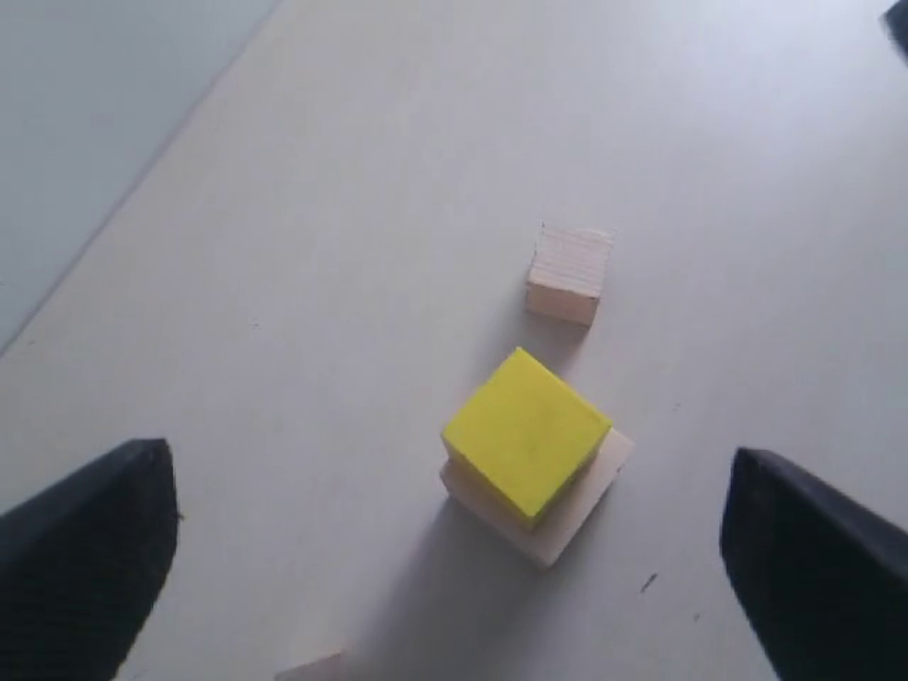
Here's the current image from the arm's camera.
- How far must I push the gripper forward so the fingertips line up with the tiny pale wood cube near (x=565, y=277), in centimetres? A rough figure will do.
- Approximately 34 centimetres.
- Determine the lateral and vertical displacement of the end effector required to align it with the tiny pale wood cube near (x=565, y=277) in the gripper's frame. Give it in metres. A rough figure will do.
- 0.07 metres to the right, 0.07 metres down.
